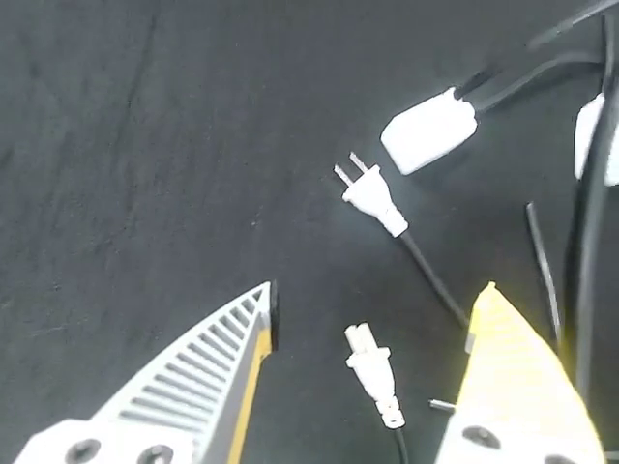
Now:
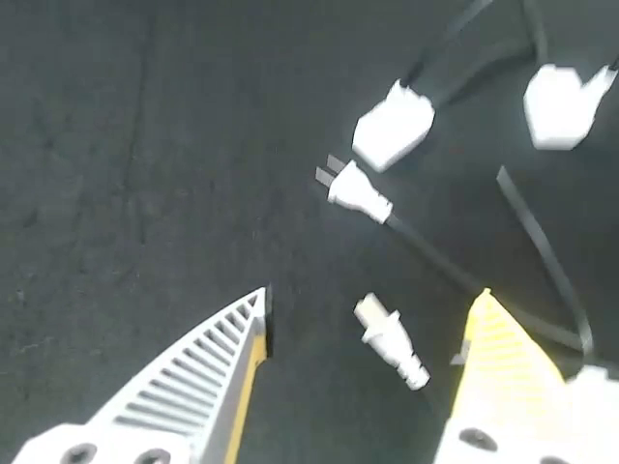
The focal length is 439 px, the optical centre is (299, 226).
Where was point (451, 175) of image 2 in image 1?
[478, 197]
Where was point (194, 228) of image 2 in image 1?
[189, 206]
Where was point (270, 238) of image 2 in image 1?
[271, 232]
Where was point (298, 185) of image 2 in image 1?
[311, 177]
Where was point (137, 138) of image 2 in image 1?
[139, 87]
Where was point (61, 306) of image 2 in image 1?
[27, 269]
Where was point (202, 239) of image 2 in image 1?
[196, 220]
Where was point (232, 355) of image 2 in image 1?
on the gripper
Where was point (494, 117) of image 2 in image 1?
[538, 139]
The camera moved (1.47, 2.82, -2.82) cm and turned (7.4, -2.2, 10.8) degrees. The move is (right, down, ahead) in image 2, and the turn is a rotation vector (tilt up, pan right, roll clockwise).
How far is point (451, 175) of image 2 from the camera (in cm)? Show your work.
In image 1: (478, 197)
Lens distortion: small
With the camera's turn undone = (478, 197) rotated by (-7.4, 2.2, -10.8) degrees = (494, 218)
Disparity in x = 494 - 451 = 43 px
Pixels from centre = 494 - 299 = 195 px
Depth = (focal length · move right - pixels from centre · move ahead) / disparity = (439 · 1.47 - 195 · (-2.82)) / 43 = (645.33 - (-549.9)) / 43 = 1195.23 / 43 = 27.8 cm
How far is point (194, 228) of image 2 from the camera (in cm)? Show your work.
In image 1: (189, 206)
Lens distortion: small
With the camera's turn undone = (189, 206) rotated by (-7.4, 2.2, -10.8) degrees = (210, 282)
Disparity in y = 282 - 228 = 54 px
Pixels from centre = 282 - 226 = 56 px
Depth = (focal length · move down - pixels from centre · move ahead) / disparity = (439 · 2.82 - 56 · (-2.82)) / 54 = (1237.98 - (-157.92)) / 54 = 1395.9 / 54 = 25.9 cm
